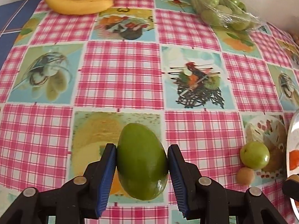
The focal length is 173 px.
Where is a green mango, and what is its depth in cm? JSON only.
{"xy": [142, 161], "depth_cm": 10.6}
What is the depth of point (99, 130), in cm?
21.6
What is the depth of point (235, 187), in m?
0.19
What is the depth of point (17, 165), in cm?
18.0
